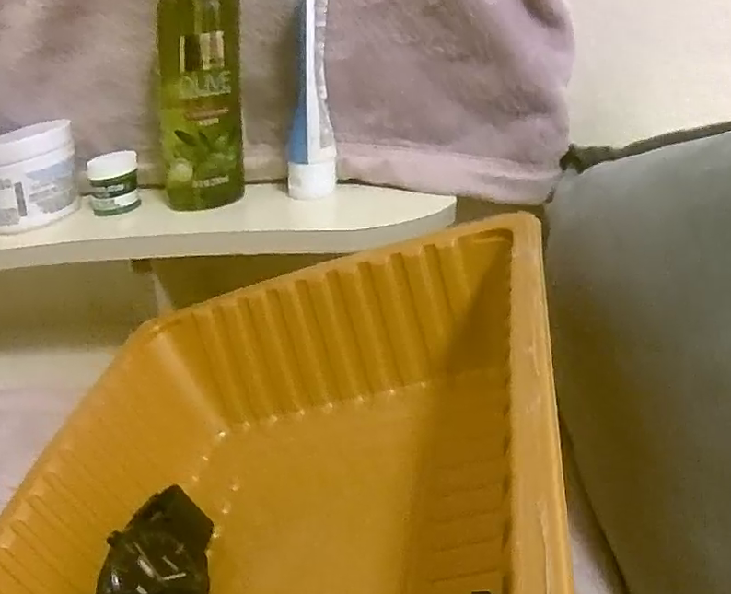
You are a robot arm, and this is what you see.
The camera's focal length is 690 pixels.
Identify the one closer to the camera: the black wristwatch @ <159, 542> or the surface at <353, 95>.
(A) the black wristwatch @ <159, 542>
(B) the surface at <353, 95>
A
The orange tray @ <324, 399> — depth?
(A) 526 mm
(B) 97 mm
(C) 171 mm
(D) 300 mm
D
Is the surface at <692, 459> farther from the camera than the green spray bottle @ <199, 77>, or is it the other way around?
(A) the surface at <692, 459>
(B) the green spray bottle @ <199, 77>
B
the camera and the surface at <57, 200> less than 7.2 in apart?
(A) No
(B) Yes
A
